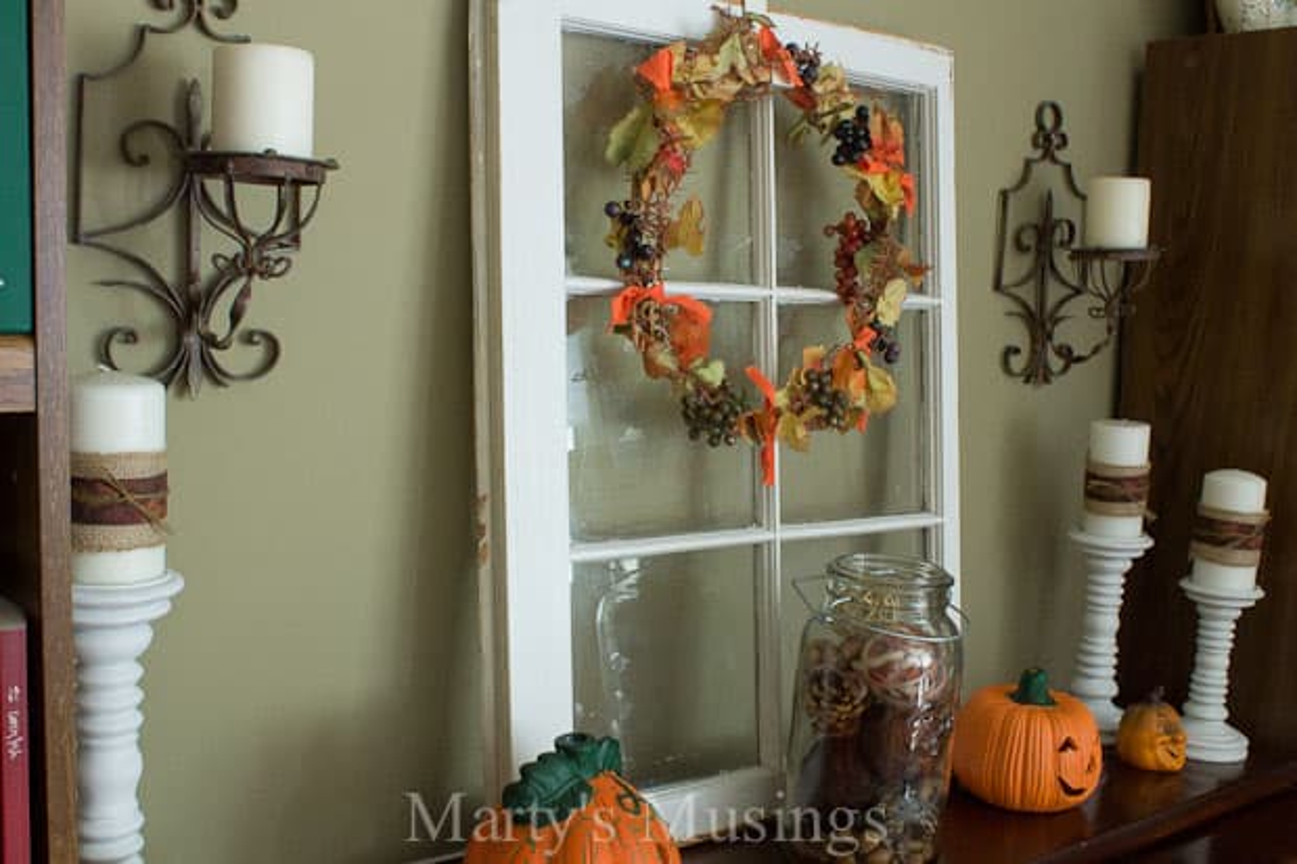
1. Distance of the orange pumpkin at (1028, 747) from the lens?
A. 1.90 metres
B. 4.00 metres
A. 1.90 metres
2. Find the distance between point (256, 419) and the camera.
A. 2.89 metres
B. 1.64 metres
B. 1.64 metres
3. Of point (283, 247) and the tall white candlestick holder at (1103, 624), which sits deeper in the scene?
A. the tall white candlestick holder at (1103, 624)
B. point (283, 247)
A. the tall white candlestick holder at (1103, 624)
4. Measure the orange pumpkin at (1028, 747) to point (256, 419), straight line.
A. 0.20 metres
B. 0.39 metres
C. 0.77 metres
C. 0.77 metres
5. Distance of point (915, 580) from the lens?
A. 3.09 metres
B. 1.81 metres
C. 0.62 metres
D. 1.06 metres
B. 1.81 metres
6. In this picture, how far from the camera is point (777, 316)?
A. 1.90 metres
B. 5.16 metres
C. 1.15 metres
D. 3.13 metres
A. 1.90 metres
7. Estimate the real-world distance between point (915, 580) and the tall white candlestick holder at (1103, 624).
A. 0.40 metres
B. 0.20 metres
A. 0.40 metres
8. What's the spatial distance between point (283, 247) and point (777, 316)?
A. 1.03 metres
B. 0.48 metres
B. 0.48 metres
